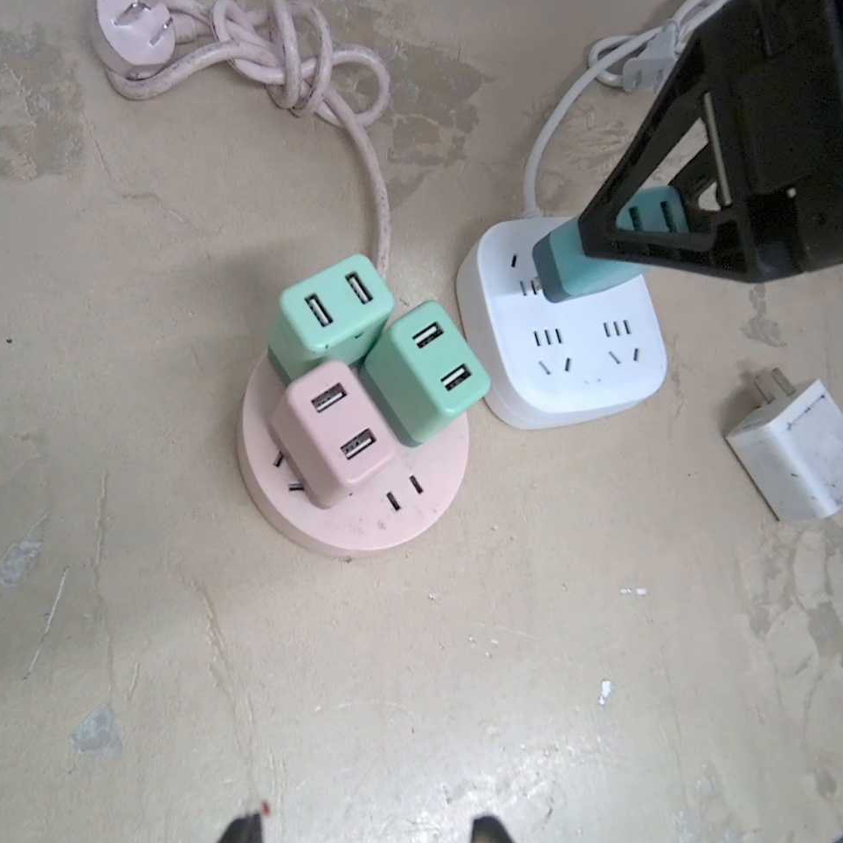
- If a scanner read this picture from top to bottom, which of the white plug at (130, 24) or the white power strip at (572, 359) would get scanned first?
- the white plug
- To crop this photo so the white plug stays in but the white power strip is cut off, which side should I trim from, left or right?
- right
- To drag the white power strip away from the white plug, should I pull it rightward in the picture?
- yes
